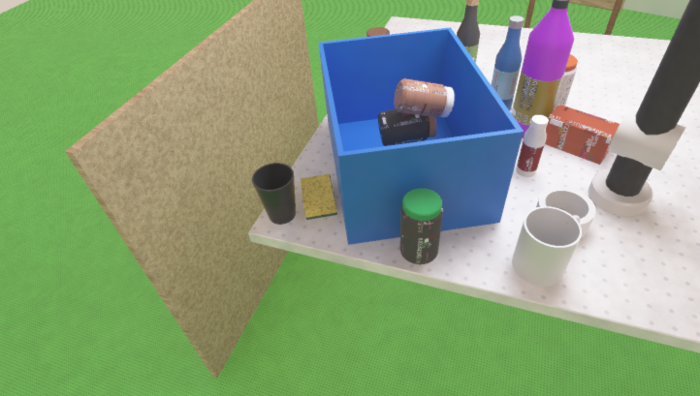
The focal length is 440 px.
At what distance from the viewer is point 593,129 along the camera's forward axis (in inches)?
36.70

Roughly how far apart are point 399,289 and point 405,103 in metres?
1.156

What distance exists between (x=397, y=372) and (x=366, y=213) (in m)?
1.009

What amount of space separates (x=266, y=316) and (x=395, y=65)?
1179mm

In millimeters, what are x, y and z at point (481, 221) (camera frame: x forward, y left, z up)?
(850, -254, -45)

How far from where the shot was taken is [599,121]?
950 millimetres

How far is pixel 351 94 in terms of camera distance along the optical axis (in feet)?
3.500

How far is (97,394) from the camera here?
63.54 inches

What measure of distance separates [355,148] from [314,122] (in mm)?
1004

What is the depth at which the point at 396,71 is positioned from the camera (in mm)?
1038

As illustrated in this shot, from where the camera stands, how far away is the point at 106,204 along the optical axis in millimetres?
987

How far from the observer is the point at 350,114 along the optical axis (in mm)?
1107

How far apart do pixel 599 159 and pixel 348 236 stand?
578 mm

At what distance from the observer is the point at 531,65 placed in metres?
0.919

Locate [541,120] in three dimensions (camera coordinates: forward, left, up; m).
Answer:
(0.862, -0.377, 0.153)

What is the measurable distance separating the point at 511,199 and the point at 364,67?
1.456 feet

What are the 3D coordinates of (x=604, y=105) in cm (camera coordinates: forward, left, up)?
(111.2, -64.8, 23.7)

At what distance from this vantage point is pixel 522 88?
0.970m
